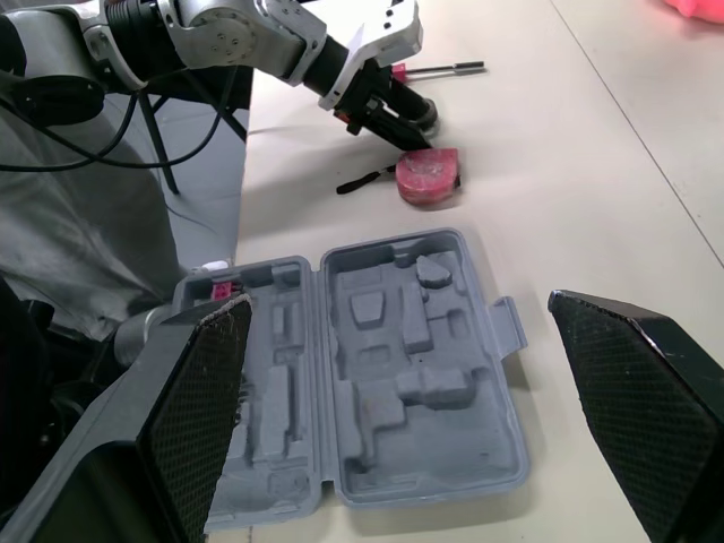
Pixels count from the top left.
closer to camera (the spot at (18, 182) vs the spot at (484, 526)): The spot at (484, 526).
